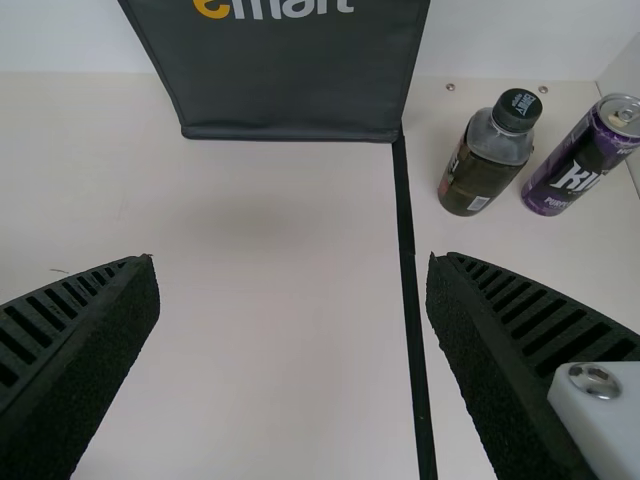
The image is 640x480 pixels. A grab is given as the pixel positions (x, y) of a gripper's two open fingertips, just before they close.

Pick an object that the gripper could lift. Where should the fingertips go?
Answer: [[467, 113], [541, 149]]

